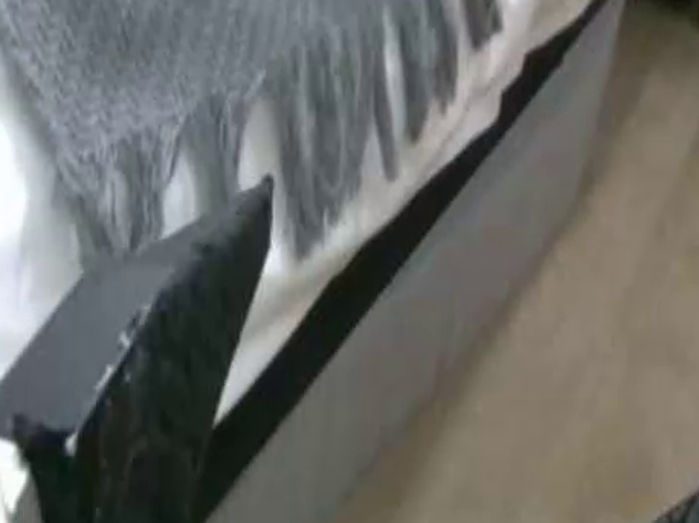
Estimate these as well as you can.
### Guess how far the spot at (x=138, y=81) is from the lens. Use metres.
approx. 0.38 m

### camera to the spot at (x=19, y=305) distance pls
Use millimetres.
approx. 340 mm

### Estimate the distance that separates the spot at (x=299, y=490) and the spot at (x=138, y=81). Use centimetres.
approx. 42 cm

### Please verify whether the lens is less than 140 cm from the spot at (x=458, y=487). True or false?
true

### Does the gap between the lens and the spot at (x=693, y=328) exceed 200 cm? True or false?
false

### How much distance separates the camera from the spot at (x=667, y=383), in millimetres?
approx. 876 mm

